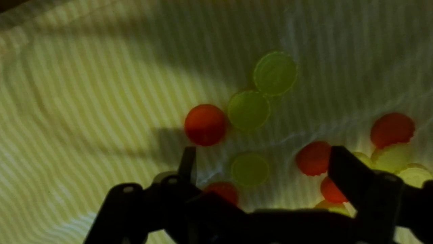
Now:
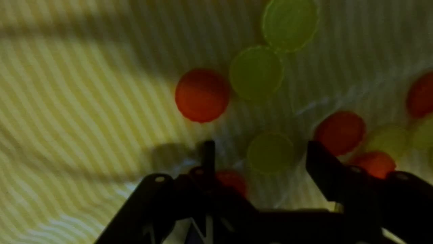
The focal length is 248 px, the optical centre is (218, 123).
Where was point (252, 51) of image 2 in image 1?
[245, 94]
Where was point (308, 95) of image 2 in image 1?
[289, 128]
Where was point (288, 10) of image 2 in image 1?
[274, 66]
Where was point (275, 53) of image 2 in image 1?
[264, 96]
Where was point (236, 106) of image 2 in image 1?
[232, 134]
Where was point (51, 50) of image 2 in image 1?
[94, 88]
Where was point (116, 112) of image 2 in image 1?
[138, 134]
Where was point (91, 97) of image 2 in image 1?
[120, 123]
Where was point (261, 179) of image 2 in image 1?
[250, 192]
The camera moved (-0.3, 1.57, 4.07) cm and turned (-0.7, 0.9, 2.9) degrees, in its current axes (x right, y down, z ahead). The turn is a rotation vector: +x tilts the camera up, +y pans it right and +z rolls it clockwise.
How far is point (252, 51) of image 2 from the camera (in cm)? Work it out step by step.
Match in image 1: (245, 94)
Lens distortion: small
With the camera's turn undone = (245, 94) rotated by (0.7, -0.9, -2.9) degrees = (240, 90)
Disparity in y = 90 - 51 = 39 px
Pixels from centre = 90 - 123 = -33 px
Depth = (focal length * move down - pixels from centre * move ahead) / disparity = (248 * 1.57 - (-33) * 4.07) / 39 = (389.36 - (-134.31)) / 39 = 523.67 / 39 = 13.4 cm
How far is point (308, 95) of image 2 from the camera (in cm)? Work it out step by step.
Match in image 1: (289, 128)
Lens distortion: small
With the camera's turn undone = (289, 128) rotated by (0.7, -0.9, -2.9) degrees = (285, 121)
Disparity in y = 121 - 95 = 26 px
Pixels from centre = 121 - 123 = -2 px
Depth = (focal length * move down - pixels from centre * move ahead) / disparity = (248 * 1.57 - (-2) * 4.07) / 26 = (389.36 - (-8.14)) / 26 = 397.5 / 26 = 15.3 cm
